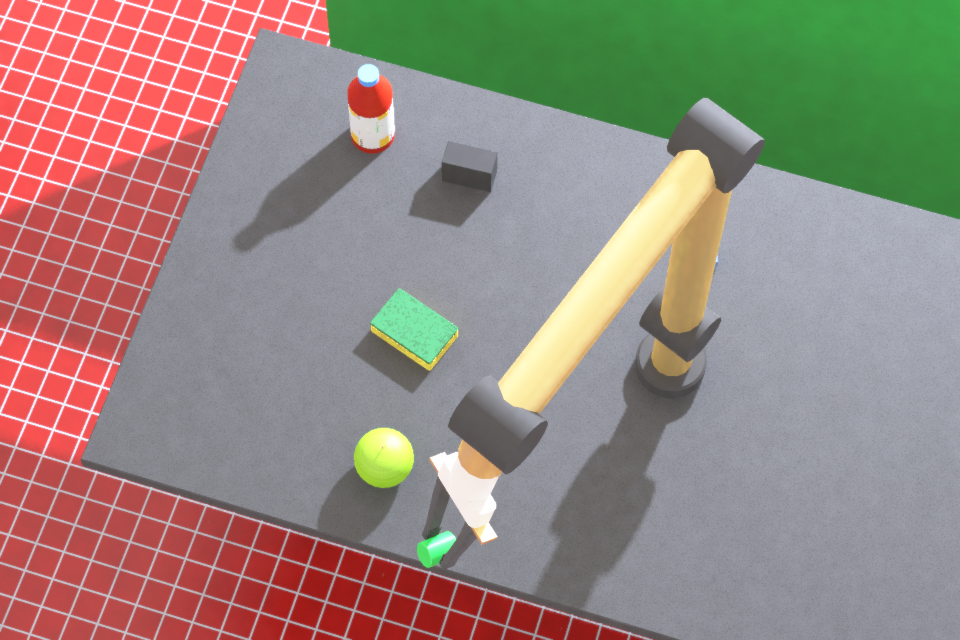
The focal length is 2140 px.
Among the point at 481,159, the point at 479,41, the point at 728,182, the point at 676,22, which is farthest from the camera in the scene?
the point at 479,41

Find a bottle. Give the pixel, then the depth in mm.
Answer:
[371,110], 3128 mm

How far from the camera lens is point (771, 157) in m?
3.774

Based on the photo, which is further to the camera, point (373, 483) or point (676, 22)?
point (676, 22)

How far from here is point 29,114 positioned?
13.007 ft

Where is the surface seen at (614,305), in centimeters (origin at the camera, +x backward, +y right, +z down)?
(-243.4, 15.3, -1.6)

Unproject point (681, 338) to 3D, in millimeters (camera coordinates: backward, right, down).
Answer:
(-2921, 274, 25)

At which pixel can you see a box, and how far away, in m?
[469, 166], 3.168 m

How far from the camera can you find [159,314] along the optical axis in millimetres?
3130

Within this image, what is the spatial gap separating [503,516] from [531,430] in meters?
0.639

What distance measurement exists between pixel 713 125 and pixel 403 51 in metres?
1.464

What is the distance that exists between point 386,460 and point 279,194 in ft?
1.605

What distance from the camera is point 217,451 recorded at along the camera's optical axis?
9.984 ft

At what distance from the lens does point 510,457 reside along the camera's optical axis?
2388 mm

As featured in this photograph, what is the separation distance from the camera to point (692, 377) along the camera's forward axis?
10.035 ft

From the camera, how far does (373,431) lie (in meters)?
2.990

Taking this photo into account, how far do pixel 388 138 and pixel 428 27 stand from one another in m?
0.567

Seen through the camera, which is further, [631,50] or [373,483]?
[631,50]

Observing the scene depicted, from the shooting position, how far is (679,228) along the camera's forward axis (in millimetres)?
2456
